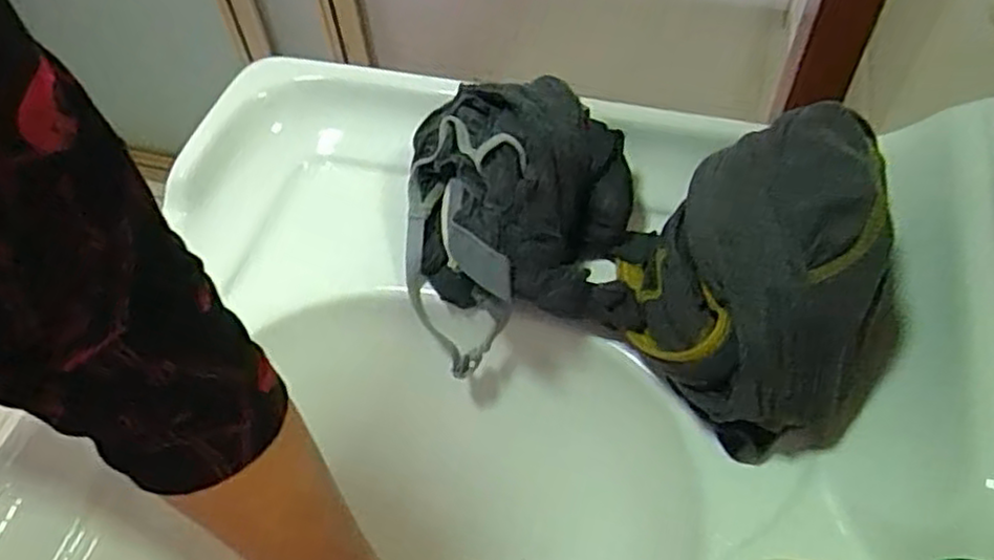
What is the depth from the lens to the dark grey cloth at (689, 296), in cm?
41.2
